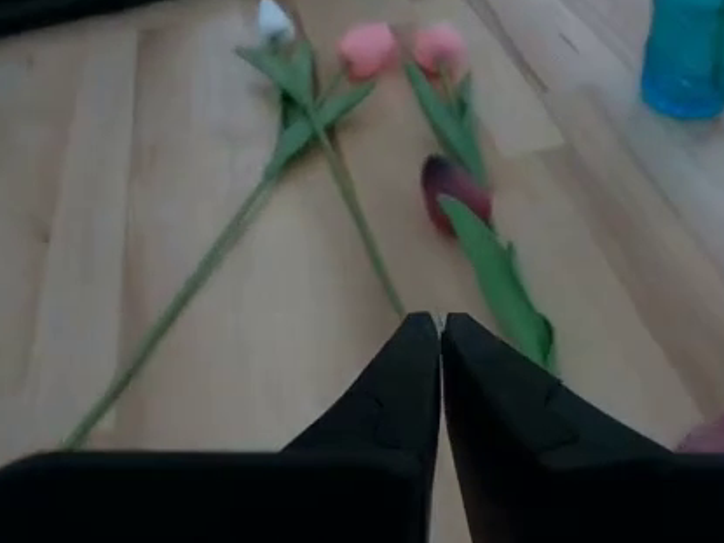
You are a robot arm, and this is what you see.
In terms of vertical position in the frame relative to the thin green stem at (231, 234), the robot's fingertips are further down.
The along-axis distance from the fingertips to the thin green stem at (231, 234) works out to 20.6 cm.
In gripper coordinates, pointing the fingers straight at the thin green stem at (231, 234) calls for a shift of 10.1 cm to the left and 5.6 cm down.
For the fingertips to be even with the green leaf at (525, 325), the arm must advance 12.8 cm.
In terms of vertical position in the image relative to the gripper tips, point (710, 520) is further down.
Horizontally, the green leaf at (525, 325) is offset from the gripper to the right.
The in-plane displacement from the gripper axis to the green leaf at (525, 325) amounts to 5.1 cm to the right and 7.0 cm down.
